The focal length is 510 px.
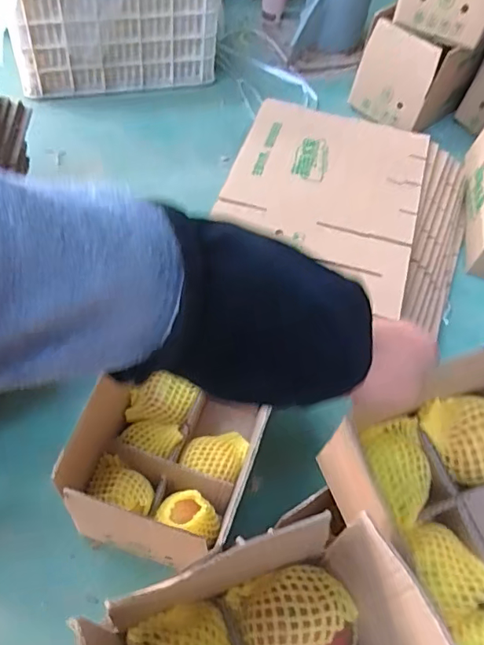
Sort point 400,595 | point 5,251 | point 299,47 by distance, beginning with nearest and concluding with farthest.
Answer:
point 5,251
point 400,595
point 299,47

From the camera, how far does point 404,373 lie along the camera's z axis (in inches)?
14.93

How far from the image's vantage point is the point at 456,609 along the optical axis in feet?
1.388

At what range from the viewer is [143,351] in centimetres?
26.6

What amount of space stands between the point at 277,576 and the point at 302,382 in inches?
7.78

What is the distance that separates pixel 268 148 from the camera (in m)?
1.141

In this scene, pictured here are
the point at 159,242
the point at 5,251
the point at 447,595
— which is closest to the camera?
the point at 5,251

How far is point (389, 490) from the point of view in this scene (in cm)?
45.5

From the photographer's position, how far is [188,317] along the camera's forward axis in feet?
0.854

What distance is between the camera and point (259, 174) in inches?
43.20

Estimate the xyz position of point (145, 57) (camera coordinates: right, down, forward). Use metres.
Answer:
(-0.246, -0.620, 1.369)

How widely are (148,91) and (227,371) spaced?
50.99 inches

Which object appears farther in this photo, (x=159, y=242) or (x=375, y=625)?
(x=375, y=625)

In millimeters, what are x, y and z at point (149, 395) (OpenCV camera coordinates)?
(-135, 111, 714)

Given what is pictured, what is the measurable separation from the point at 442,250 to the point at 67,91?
981mm

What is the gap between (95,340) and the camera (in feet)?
0.798

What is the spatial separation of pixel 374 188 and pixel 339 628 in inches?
35.15

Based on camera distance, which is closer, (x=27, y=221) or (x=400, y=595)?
(x=27, y=221)

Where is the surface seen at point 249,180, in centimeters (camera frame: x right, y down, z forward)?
(0.7, -26.2, 107.4)

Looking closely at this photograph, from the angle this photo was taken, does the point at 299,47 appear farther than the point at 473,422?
Yes

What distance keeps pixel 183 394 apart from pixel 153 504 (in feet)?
0.549

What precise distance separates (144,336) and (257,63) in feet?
4.600

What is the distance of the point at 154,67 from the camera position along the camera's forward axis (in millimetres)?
1397
